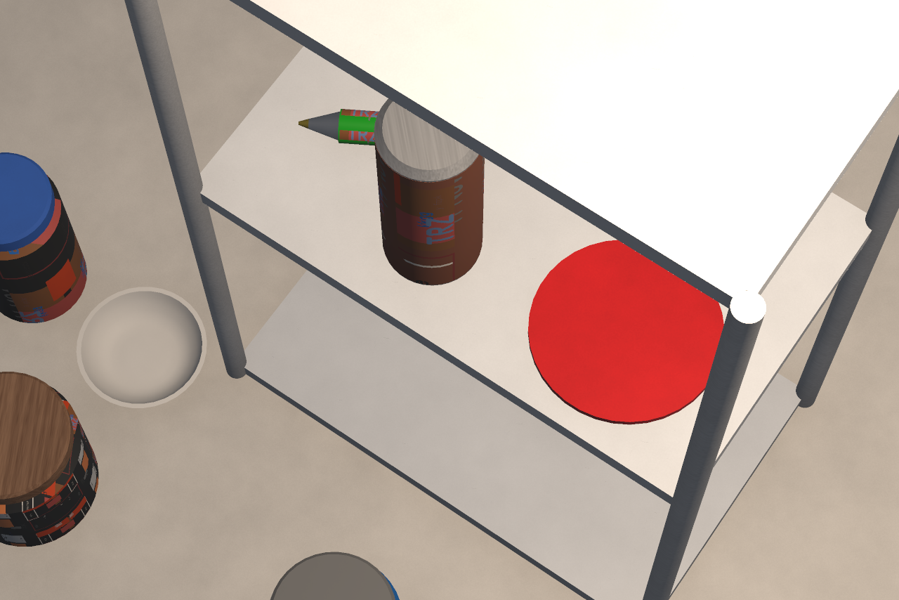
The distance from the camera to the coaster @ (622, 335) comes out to 1.15 m.
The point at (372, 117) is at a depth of 1.18 m.
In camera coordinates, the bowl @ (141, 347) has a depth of 1.44 m.
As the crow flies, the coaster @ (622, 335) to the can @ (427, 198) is 0.15 m.
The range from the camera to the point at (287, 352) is 1.43 m.
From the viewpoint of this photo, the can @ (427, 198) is 1.06 m away.
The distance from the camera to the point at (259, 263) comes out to 1.47 m.
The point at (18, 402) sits 1.33 m from the camera.
